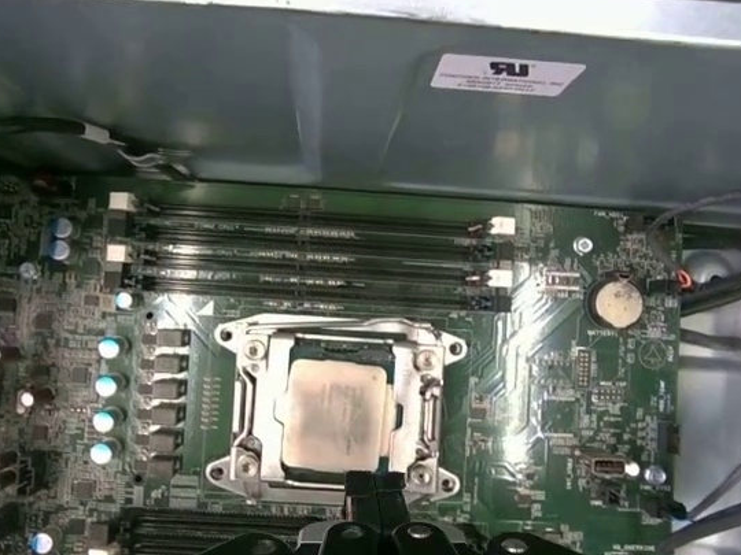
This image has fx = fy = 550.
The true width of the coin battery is 2 centimeters.
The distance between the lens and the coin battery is 22 centimeters.
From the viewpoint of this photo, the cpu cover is 21 centimeters away.
